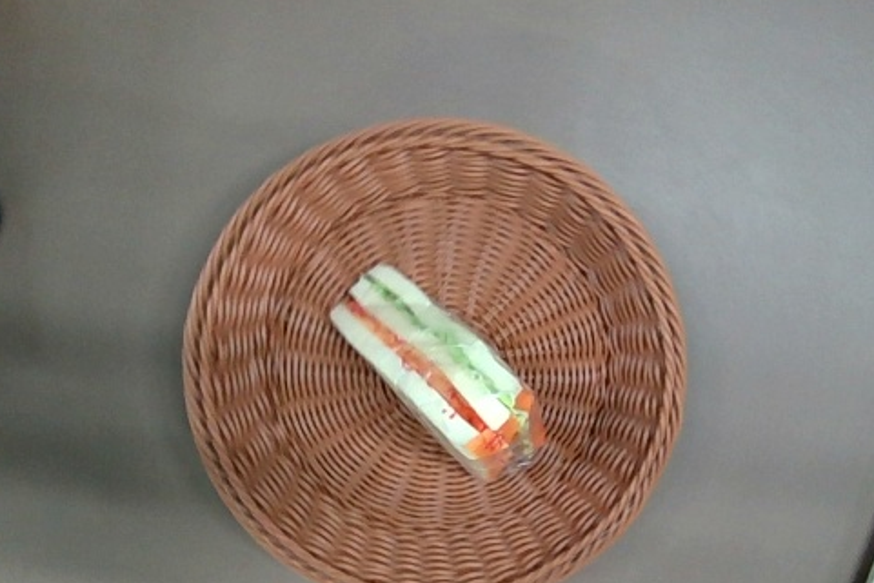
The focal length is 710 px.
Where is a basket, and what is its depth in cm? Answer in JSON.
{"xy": [278, 473], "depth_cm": 44.5}
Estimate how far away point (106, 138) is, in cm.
42.7
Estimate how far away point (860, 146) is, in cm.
45.7
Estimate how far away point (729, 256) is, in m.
0.47
